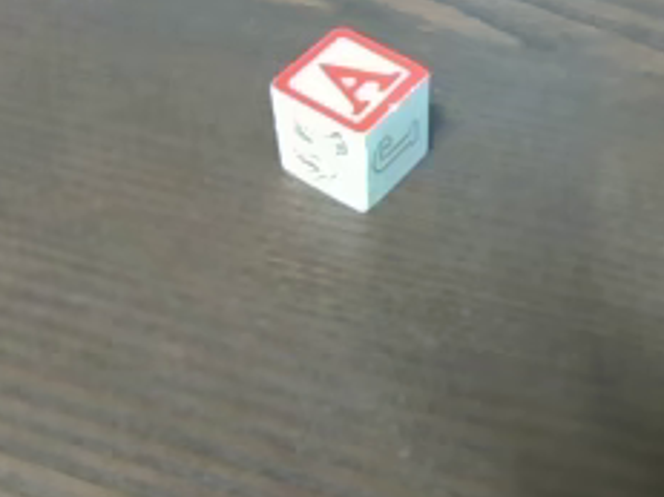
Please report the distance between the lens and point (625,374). approx. 21.8 cm
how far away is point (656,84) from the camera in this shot approx. 27.9 cm
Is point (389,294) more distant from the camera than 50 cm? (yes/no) no
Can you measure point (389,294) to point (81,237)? approx. 8.1 cm
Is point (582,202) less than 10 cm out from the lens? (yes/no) no
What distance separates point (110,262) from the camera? approx. 24.8 cm
